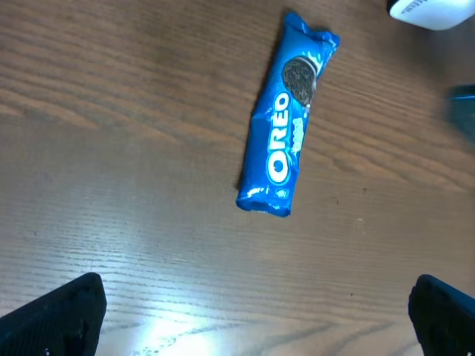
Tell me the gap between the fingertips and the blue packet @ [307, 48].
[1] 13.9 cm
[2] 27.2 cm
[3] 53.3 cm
2
